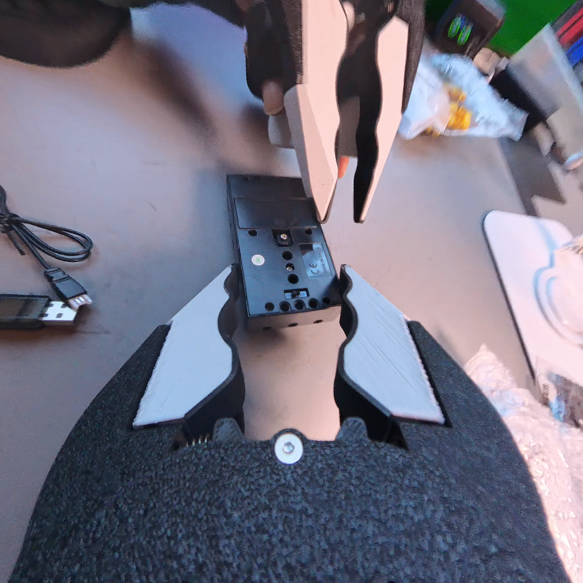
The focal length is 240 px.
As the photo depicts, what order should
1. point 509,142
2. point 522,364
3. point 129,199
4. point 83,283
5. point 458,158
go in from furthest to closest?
1. point 509,142
2. point 458,158
3. point 522,364
4. point 129,199
5. point 83,283

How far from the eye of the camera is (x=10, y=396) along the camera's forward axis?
4.56 inches

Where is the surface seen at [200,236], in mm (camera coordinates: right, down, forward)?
(-63, -38, 170)

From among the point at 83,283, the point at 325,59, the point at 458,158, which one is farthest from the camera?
the point at 458,158

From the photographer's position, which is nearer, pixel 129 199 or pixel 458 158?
pixel 129 199

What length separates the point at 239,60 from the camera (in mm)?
231

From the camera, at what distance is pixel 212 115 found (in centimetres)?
20.3

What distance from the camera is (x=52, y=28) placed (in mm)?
163

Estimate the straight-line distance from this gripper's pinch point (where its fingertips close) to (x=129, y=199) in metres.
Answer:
0.12

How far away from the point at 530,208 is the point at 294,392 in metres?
0.40

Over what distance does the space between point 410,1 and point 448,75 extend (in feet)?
0.82

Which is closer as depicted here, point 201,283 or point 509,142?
point 201,283

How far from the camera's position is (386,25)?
0.13 meters

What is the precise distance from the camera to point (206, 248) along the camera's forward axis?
0.554 feet

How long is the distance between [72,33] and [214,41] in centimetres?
11.4

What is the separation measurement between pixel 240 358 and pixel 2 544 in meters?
0.12

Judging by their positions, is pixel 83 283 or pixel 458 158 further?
pixel 458 158

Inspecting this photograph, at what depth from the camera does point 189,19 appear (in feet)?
0.74

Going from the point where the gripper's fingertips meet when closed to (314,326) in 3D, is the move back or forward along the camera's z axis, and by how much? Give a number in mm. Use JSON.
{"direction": "forward", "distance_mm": 25}

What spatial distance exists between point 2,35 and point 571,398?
51.6 centimetres

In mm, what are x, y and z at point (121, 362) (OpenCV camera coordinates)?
(-93, 39, 134)

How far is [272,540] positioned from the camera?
1.58 inches

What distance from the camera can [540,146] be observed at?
395mm

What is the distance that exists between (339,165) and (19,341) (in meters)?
0.22

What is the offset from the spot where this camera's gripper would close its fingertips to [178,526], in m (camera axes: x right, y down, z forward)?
(-0.019, 0.054, -0.111)

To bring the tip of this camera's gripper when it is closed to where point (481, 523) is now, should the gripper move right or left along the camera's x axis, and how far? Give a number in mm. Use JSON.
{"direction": "right", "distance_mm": 33}

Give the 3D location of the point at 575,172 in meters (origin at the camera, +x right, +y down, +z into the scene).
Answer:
(0.475, -0.200, 0.409)
